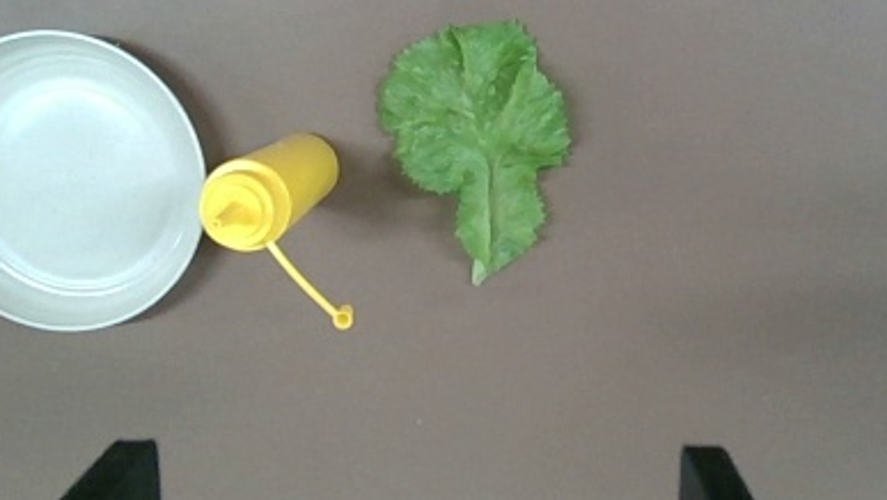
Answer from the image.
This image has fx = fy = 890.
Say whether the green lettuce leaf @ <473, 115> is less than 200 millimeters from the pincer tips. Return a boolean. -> False
